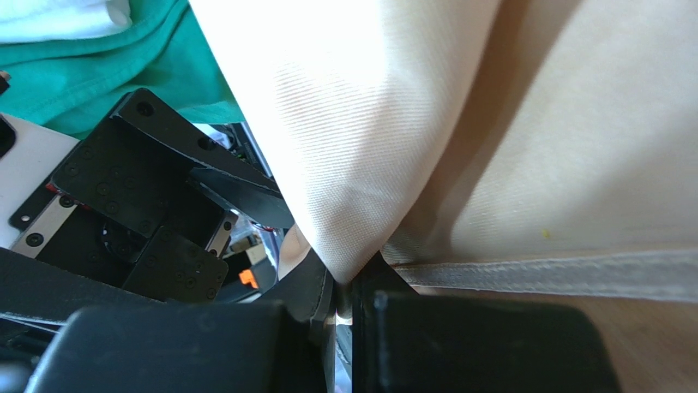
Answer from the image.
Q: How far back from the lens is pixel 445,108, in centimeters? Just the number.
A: 7.7
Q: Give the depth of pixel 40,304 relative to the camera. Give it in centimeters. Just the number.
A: 12.8
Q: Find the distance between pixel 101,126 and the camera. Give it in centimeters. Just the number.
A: 16.7
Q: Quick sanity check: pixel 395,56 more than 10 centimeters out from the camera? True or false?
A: false
